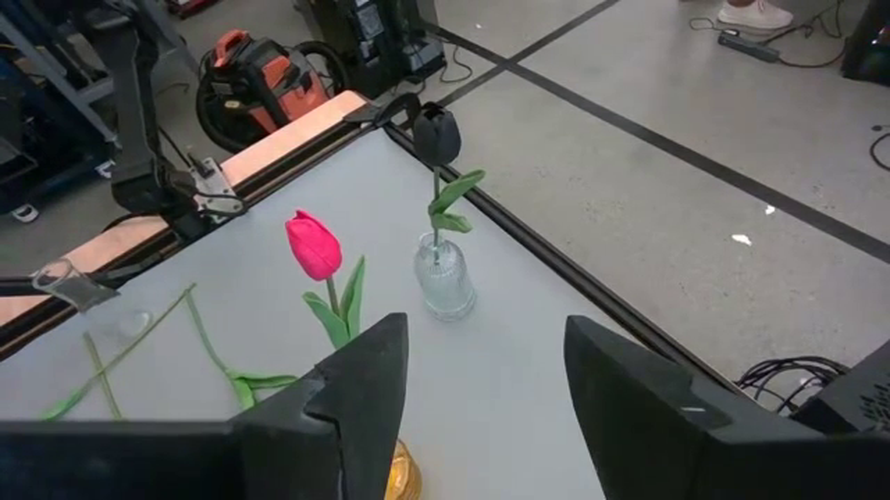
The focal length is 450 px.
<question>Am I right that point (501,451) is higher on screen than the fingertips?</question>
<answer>No.</answer>
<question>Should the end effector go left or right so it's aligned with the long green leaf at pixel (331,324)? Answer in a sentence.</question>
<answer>To grasp the long green leaf at pixel (331,324), the jaws have to slide left.</answer>
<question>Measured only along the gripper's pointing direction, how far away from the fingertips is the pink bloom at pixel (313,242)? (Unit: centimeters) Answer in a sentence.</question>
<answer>Projected onto the approach axis, the distance from the fingertips to the pink bloom at pixel (313,242) comes to 16 cm.</answer>
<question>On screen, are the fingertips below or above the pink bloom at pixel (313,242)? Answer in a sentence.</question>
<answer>In the camera image, the fingertips are below the pink bloom at pixel (313,242).</answer>
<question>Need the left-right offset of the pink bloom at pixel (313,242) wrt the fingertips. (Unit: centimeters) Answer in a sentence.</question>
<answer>The lateral move that lines the hand up with the pink bloom at pixel (313,242) is 9 cm to the left.</answer>
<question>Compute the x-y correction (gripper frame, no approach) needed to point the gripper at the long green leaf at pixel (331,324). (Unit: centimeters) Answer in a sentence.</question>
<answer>The in-plane displacement from the gripper axis to the long green leaf at pixel (331,324) amounts to 9 cm to the left and 10 cm down.</answer>
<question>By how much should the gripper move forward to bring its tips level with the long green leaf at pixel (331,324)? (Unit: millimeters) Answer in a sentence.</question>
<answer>The along-axis distance from the fingertips to the long green leaf at pixel (331,324) works out to 170 mm.</answer>
